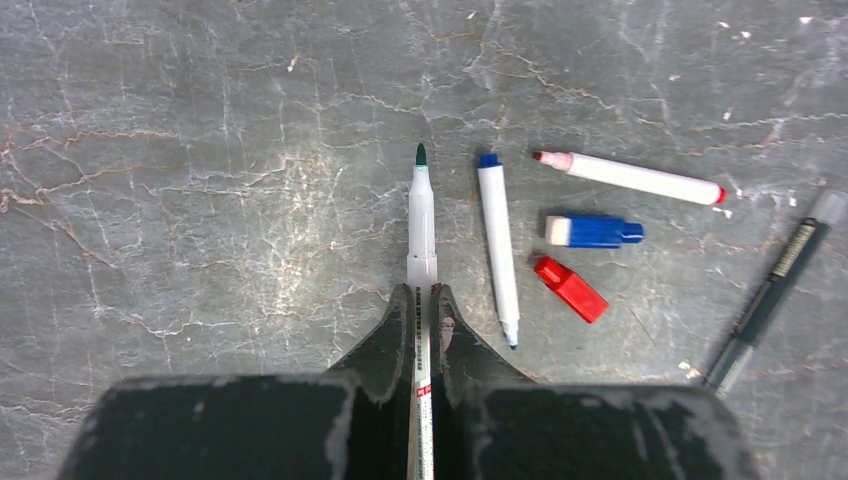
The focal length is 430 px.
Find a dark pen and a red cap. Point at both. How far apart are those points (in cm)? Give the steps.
Dark pen: at (811, 232), depth: about 19.3 cm
Red cap: at (560, 279), depth: about 18.0 cm
Offset in the image plane: about 12.0 cm
Depth offset = 19.3 - 18.0 = 1.3 cm
Straight-line distance = sqrt(offset in the image plane^2 + depth offset^2) = sqrt(12.0^2 + 1.3^2) = 12.1 cm
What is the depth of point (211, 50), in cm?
16.0
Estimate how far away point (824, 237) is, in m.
0.19
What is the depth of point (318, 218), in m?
0.18
